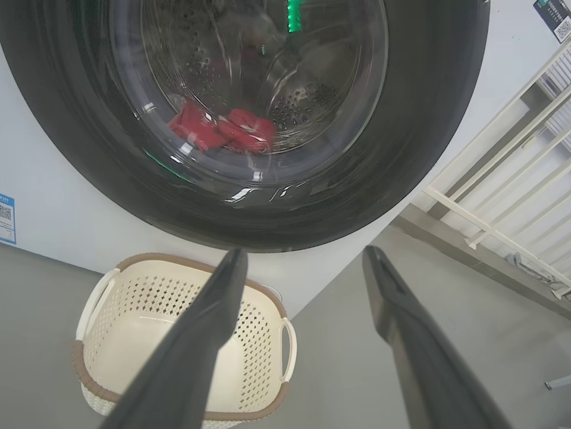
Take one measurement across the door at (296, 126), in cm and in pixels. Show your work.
True size ≈ 46.9 cm
Edge pixels: (41, 126), (457, 126)
Apparent size = 457 − 41 = 416 px
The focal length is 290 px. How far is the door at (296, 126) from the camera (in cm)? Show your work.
Depth = focal length × true size / apparent size = 290 × 46.9 / 416 = 32.7 cm
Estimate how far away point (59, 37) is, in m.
0.266
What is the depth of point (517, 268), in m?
1.973
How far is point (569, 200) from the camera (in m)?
1.625
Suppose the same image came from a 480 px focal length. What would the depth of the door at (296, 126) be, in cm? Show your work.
Depth = focal length × true size / apparent size = 480 × 46.9 / 416 = 54.1 cm
